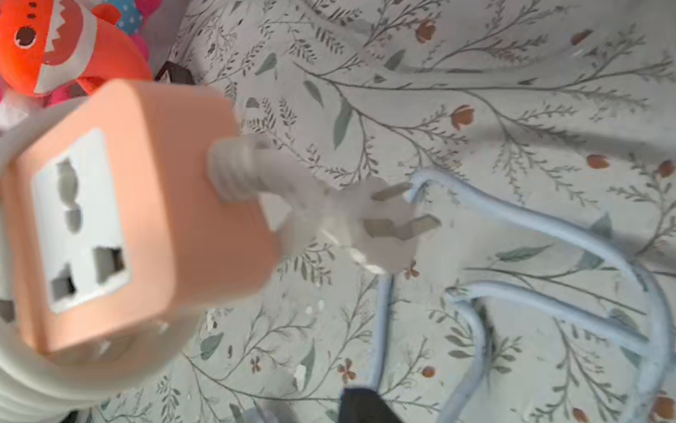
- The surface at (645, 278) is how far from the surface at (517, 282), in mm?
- 59 mm
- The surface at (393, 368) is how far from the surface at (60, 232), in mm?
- 293 mm
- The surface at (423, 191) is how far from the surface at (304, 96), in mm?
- 154 mm
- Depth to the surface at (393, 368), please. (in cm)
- 38.6 cm
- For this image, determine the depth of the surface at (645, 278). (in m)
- 0.311 m
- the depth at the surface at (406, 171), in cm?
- 41.4 cm
